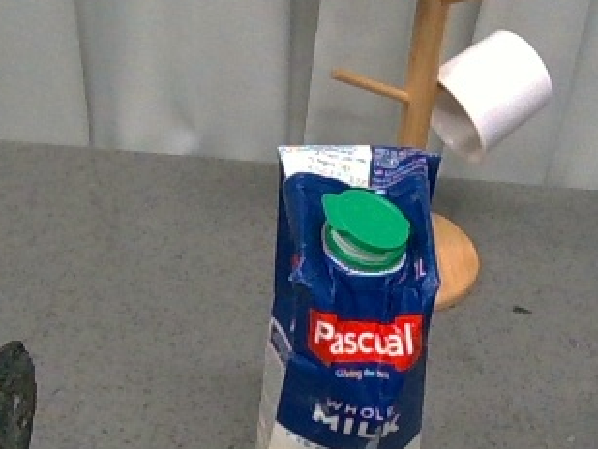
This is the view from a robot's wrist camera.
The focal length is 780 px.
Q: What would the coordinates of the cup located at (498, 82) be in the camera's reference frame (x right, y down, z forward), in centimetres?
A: [14.4, -9.8, 51.0]
